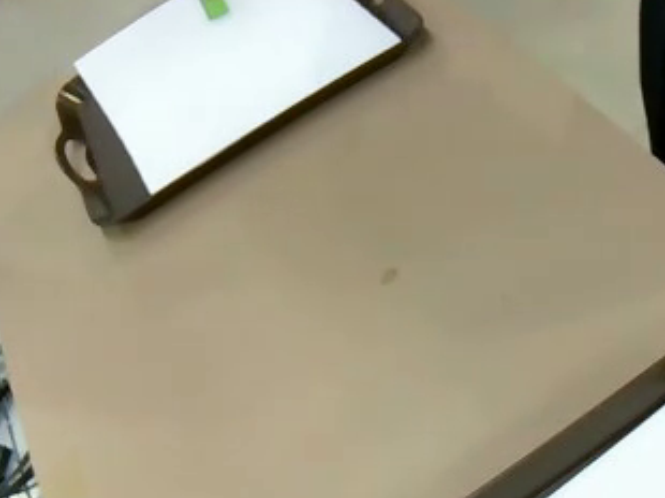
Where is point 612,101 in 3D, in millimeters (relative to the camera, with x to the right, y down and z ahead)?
(681, -372, 1807)

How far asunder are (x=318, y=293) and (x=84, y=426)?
0.240 m

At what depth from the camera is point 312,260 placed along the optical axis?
0.669 meters

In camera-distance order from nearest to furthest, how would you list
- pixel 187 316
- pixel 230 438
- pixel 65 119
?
pixel 230 438 < pixel 187 316 < pixel 65 119

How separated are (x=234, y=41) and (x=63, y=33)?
2391mm

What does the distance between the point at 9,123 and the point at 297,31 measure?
418 millimetres

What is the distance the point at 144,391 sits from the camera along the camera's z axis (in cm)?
65.2

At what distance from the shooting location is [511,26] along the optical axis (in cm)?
207.5

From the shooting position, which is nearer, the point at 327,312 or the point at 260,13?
the point at 327,312

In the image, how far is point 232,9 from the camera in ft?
3.020

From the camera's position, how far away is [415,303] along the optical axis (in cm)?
60.9

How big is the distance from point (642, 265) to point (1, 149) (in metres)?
0.790

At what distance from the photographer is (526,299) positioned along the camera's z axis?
57.7 centimetres

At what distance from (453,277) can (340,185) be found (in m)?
0.154

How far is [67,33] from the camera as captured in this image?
9.675 feet

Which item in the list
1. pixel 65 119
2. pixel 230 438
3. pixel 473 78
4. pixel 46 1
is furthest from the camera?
pixel 46 1

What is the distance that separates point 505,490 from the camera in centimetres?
47.9

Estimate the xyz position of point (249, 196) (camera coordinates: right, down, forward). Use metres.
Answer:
(-0.079, -0.050, 0.737)

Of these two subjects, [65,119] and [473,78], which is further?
[65,119]

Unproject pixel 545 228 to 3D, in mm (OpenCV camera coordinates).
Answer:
(170, -18, 607)

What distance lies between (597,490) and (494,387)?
11.0cm

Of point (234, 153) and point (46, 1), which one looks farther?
point (46, 1)

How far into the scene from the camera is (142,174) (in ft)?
2.640
